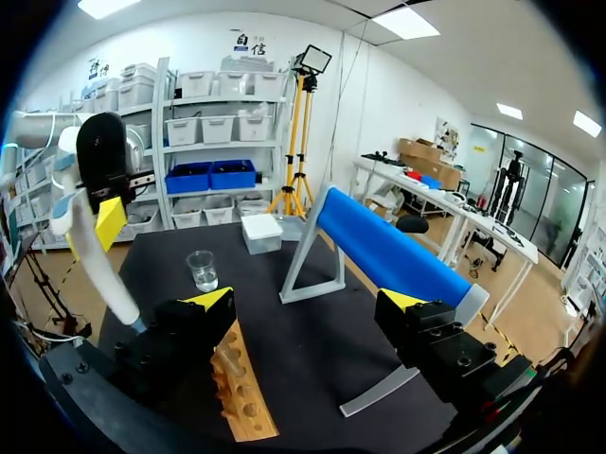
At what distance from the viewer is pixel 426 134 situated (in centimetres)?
311.4

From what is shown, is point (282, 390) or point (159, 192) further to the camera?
point (159, 192)

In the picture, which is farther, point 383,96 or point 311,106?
point 383,96

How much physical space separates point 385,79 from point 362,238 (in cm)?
323.5

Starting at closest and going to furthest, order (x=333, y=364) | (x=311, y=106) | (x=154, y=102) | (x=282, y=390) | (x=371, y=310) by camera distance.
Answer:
(x=282, y=390), (x=333, y=364), (x=371, y=310), (x=154, y=102), (x=311, y=106)

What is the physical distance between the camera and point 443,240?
2.338 metres

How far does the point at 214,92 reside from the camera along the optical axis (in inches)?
54.89

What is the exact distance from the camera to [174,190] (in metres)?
1.477

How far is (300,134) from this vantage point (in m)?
2.203

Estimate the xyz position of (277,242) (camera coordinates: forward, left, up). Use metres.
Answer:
(0.597, 0.088, -0.065)

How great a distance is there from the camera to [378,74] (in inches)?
88.82

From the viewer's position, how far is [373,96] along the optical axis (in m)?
2.409

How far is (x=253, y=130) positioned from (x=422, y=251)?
66.35 inches

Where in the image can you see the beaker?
(201, 270)

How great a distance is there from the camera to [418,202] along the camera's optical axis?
2.888m

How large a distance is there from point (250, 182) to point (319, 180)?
1.207m

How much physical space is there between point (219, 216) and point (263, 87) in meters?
1.263

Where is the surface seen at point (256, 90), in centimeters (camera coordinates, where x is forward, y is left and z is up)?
(144.5, 44.9, 114.9)
